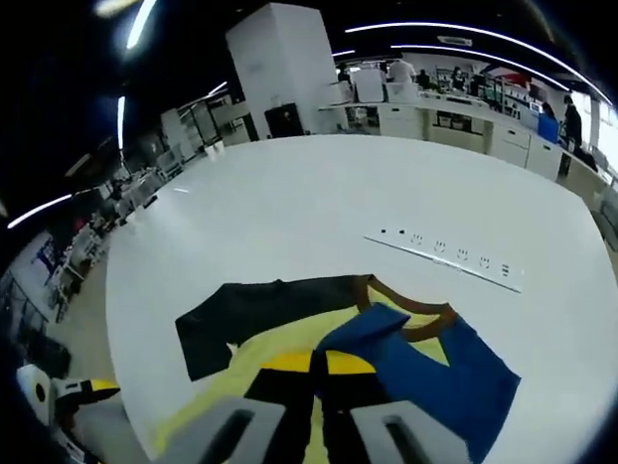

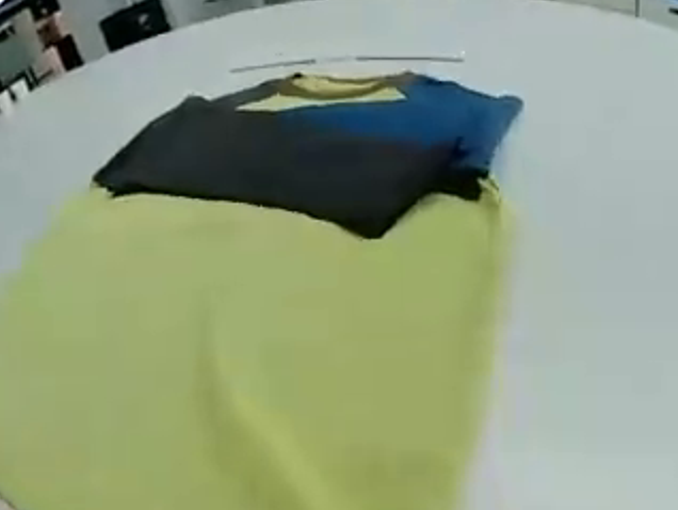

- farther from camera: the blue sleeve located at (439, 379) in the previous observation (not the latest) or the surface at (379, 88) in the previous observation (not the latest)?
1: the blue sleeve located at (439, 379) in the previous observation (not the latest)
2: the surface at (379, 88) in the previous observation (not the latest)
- 2
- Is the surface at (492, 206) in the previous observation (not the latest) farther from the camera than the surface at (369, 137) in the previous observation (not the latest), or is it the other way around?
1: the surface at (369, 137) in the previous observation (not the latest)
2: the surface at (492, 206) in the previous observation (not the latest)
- 1
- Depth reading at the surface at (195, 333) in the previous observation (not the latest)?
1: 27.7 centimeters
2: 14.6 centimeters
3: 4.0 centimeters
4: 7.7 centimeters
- 1
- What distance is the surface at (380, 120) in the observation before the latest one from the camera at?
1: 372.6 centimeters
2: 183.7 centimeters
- 2
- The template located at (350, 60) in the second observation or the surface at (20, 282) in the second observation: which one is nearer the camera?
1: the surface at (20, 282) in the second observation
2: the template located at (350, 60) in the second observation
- 1
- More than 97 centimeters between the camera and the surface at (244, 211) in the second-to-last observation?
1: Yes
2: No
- 2
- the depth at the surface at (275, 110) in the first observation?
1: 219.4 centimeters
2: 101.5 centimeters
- 1
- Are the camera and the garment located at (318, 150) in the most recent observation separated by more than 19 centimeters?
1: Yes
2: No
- 1
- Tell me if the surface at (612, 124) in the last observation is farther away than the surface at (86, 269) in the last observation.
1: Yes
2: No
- 1
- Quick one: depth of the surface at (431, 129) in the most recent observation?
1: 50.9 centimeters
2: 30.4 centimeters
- 2
